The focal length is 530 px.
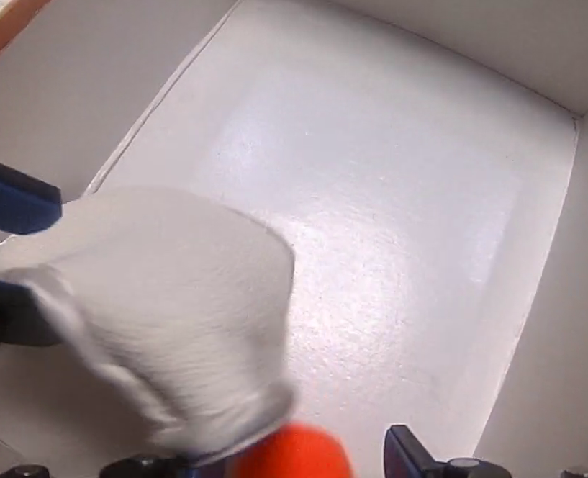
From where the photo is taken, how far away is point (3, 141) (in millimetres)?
171

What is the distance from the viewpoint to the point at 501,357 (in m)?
0.22

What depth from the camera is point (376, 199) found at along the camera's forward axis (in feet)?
0.82

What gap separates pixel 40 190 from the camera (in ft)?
0.44

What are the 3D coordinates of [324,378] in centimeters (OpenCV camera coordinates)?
(1.3, 5.8, 22.0)

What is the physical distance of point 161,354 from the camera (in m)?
0.11

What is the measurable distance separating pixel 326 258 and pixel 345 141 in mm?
62

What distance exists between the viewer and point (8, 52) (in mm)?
154

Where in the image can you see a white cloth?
(186, 319)

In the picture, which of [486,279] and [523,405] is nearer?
[523,405]

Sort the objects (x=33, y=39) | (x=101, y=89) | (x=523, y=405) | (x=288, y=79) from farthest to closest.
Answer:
(x=288, y=79)
(x=101, y=89)
(x=523, y=405)
(x=33, y=39)

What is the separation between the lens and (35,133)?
187mm

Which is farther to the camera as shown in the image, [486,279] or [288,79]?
[288,79]

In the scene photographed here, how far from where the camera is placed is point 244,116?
0.875ft

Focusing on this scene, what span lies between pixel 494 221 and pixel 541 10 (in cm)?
11.0

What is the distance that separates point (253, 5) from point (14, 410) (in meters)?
0.25

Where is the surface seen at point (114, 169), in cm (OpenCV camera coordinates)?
(-8.7, -3.5, 25.3)

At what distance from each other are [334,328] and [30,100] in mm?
153

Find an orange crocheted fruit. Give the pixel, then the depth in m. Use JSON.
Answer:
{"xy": [293, 475], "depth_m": 0.164}
